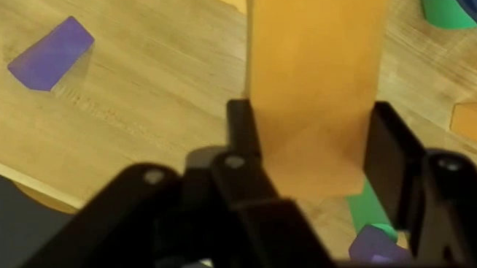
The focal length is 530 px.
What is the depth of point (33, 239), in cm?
212.6
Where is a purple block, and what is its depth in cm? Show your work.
Location: (40, 66)
Edges: (22, 83), (83, 27)
Size in the image = √((83 - 22)² + (83 - 27)²) = 83 px
Real size ≈ 9.0 cm
Distance = focal length × real size / size in the image = 530 × 9.0 / 83 = 57.5 cm
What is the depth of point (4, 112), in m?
0.641
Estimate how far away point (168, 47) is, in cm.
59.3
